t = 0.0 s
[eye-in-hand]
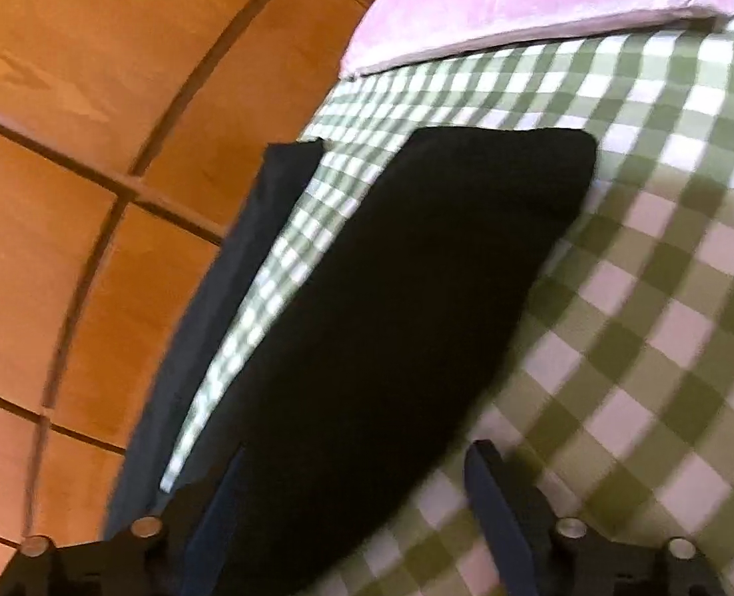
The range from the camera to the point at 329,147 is 360 millimetres.
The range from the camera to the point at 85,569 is 57 millimetres.
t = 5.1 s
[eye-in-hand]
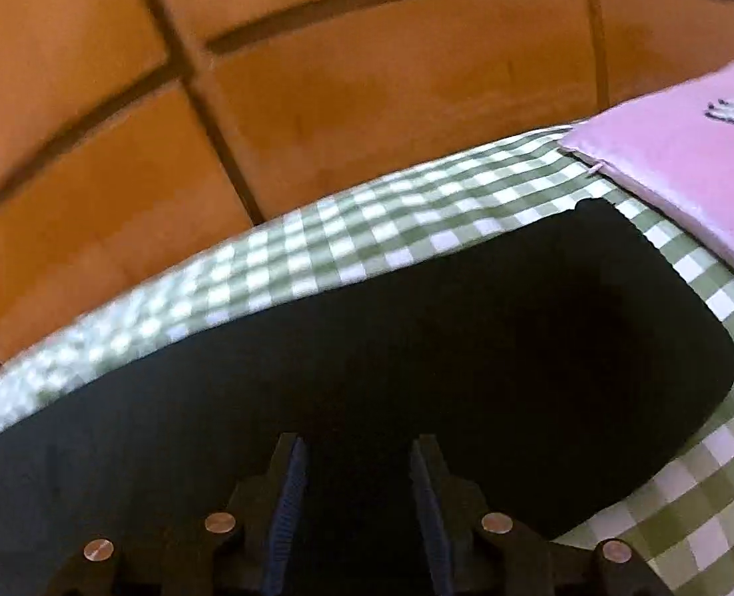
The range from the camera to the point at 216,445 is 170 millimetres.
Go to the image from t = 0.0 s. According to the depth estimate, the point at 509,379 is 129 millimetres from the camera.
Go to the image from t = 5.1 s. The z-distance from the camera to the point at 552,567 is 57 millimetres.
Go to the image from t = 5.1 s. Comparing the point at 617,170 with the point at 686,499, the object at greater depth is the point at 617,170.
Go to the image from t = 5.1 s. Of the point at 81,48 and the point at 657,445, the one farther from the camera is the point at 81,48.
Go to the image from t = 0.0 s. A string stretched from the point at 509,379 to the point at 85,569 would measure 131 millimetres.
